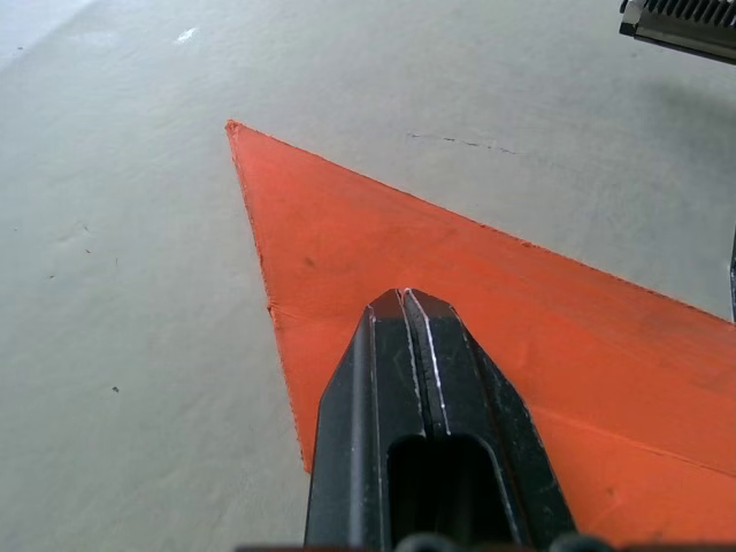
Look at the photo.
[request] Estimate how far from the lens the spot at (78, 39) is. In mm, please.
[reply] About 161 mm
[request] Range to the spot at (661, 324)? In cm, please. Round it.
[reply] About 10 cm
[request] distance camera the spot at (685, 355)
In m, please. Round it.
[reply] About 0.10 m
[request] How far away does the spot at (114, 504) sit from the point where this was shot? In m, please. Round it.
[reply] About 0.08 m
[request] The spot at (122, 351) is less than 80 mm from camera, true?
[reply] No
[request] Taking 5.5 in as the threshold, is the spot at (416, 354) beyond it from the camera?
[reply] No
